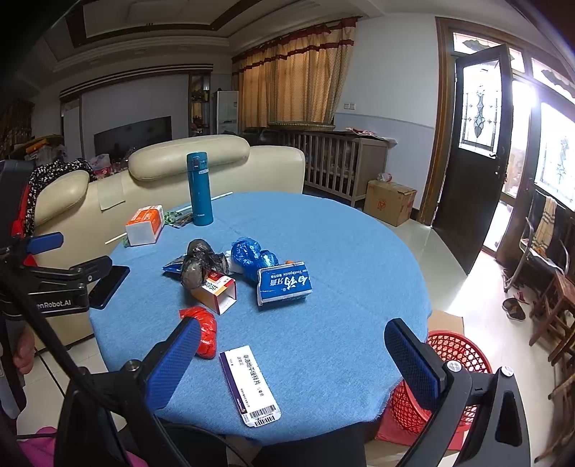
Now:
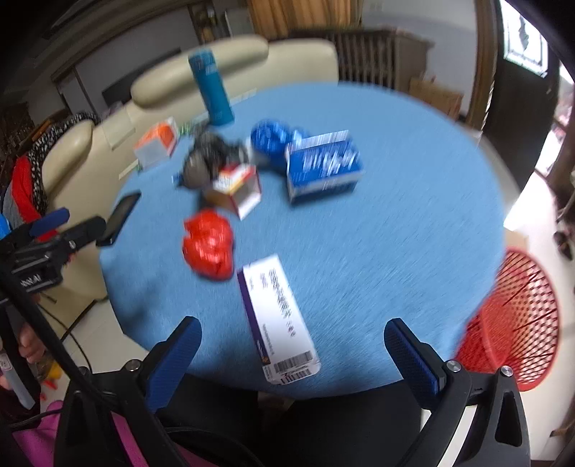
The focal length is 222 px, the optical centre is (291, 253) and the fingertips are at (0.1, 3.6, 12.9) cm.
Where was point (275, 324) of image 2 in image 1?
[249, 388]
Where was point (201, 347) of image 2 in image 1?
[191, 403]
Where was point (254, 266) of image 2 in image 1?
[232, 351]
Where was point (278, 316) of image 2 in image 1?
[251, 383]
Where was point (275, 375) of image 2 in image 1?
[250, 419]
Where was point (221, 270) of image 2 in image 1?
[209, 351]
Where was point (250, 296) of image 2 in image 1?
[230, 370]
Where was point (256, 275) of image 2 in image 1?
[234, 357]
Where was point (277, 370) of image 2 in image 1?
[252, 416]
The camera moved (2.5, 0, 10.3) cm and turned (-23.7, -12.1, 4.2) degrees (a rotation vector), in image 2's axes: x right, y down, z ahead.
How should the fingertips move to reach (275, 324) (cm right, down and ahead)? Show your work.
Same point in image 1: (249, 388)
Lens distortion: too large to triangulate
Depth by eye ≈ 16.9 cm
Right of the camera ≈ -1.2 cm
Down from the camera ≈ 5.6 cm
Offset = (right, down, depth) - fingertips = (-1.2, 5.6, 16.9) - (0.1, 3.6, 12.9) = (-1.3, 2.0, 4.0) cm
If I closed now, would that point be between the fingertips? no
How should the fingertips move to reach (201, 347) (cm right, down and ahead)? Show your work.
Same point in image 1: (191, 403)
Lens distortion: too large to triangulate
Depth by eye ≈ 18.8 cm
Right of the camera ≈ -8.7 cm
Down from the camera ≈ 9.1 cm
Offset = (right, down, depth) - fingertips = (-8.7, 9.1, 18.8) - (0.1, 3.6, 12.9) = (-8.8, 5.5, 5.9) cm
If I closed now, would that point be between the fingertips? no
